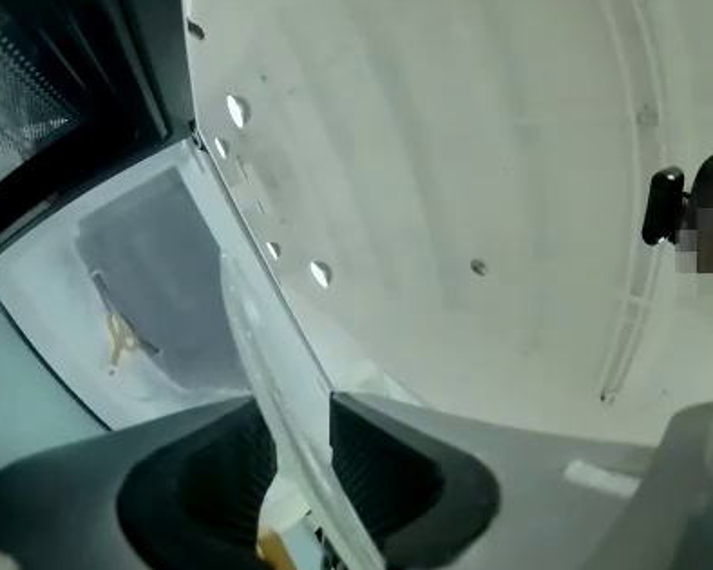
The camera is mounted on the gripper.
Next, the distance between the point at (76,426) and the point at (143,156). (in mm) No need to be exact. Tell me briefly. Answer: It comes to 261 mm.
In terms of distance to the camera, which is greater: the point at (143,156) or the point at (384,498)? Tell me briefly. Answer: The point at (143,156).
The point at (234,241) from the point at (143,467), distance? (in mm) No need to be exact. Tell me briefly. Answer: About 200 mm, straight-line.
